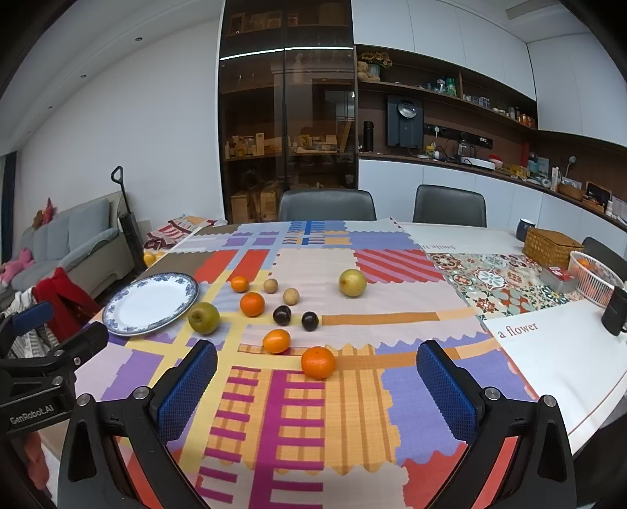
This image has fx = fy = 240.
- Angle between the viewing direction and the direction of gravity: 66 deg
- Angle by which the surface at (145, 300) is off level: 2 deg
